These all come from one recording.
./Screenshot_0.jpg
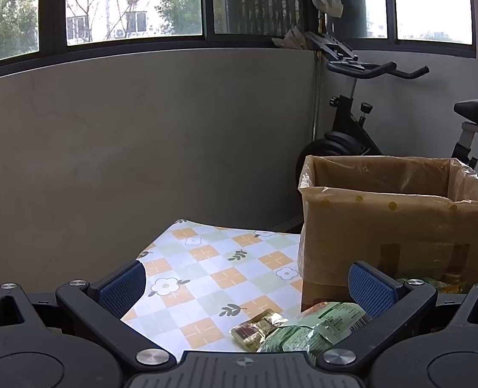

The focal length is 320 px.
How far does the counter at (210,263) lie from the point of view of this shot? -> The camera is 65.2 cm from the counter at (210,263).
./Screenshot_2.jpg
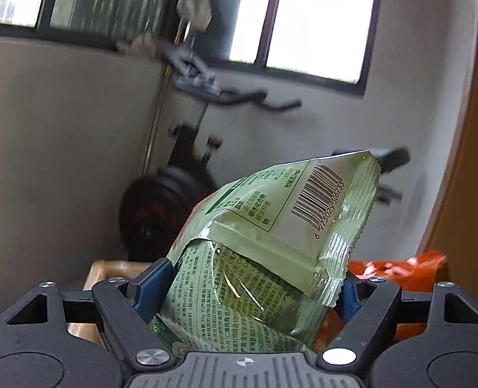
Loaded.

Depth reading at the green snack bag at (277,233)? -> Maybe 11.6 cm.
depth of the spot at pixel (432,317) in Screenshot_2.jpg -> 6.8 cm or so.
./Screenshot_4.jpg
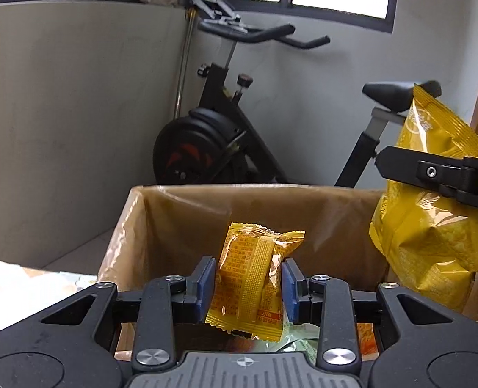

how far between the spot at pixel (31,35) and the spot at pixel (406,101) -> I'd say 113.5 cm.
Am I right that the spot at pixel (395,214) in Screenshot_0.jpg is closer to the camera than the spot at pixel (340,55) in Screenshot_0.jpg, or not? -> yes
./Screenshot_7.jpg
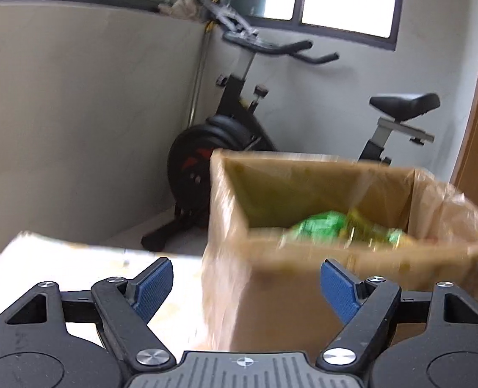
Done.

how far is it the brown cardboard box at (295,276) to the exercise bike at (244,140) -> That's roughly 104.1 cm.
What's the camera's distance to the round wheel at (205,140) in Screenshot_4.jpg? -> 115.5 cm or so.
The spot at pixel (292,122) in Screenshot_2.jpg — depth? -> Close to 123.1 cm.
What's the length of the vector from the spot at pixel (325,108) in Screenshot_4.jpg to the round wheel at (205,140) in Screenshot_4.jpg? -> 48.4 cm
